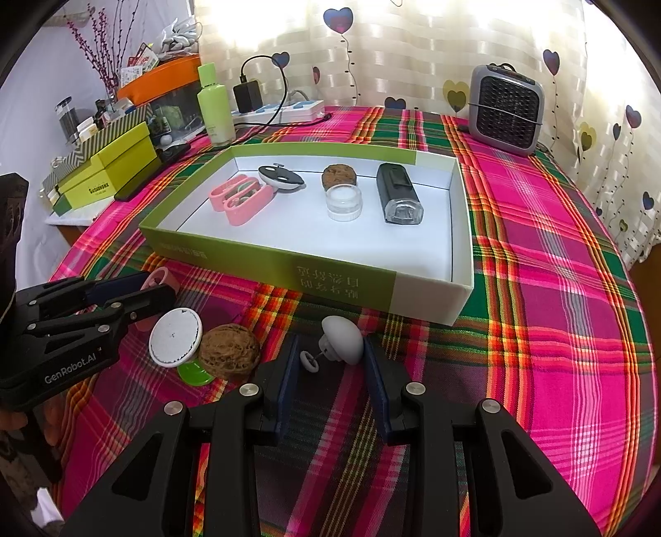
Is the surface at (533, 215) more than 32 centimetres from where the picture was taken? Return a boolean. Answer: false
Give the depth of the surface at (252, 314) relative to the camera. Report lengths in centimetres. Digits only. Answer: 14.7
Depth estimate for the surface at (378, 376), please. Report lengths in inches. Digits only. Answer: 3.4
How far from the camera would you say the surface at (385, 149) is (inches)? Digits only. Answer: 8.0
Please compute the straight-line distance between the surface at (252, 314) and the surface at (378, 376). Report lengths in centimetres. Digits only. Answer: 9.0
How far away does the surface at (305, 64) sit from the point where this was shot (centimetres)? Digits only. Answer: 42.4
